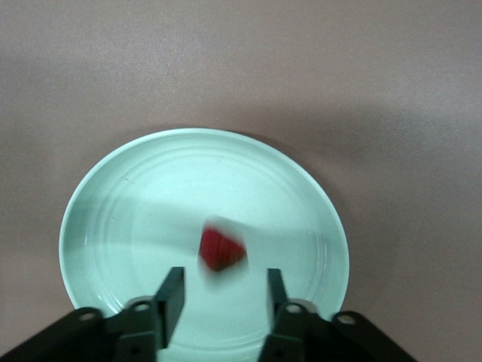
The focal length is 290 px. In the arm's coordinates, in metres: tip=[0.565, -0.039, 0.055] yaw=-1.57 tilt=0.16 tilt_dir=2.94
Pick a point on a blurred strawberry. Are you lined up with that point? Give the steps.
Blurred strawberry: at (221, 249)
Going straight down, the gripper lands at: (230, 260)
Gap right in the image ≈ -0.006 m
Gap up in the image ≈ 0.008 m
Image right, in the arm's axes = (cos(yaw), sin(yaw)) = (cos(-1.57), sin(-1.57)) = (0.001, -1.000)
Image up, in the arm's axes = (-sin(yaw), cos(yaw)) = (1.000, 0.001)
Move = gap right × image right + gap up × image up = -0.006 × (0.001, -1.000) + 0.008 × (1.000, 0.001) = (0.008, 0.006) m
Target = tip + move = (0.565, -0.039) + (0.008, 0.006) = (0.573, -0.033) m
Length of the move = √(0.008² + 0.006²) = 0.010 m
Lined up (within 0.02 m)? 0.010 < 0.02, so yes
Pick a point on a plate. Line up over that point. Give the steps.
Plate: at (143, 196)
Going straight down, the gripper lands at: (230, 260)
Gap right in the image ≈ -0.062 m
Gap up in the image ≈ 0.042 m
Image right, in the arm's axes = (cos(yaw), sin(yaw)) = (cos(-1.57), sin(-1.57)) = (0.001, -1.000)
Image up, in the arm's axes = (-sin(yaw), cos(yaw)) = (1.000, 0.001)
Move = gap right × image right + gap up × image up = -0.062 × (0.001, -1.000) + 0.042 × (1.000, 0.001) = (0.042, 0.062) m
Target = tip + move = (0.565, -0.039) + (0.042, 0.062) = (0.607, 0.023) m
Length of the move = √(0.042² + 0.062²) = 0.075 m
Lined up to begin with (within 0.02 m)? 0.075 ≥ 0.02, so no
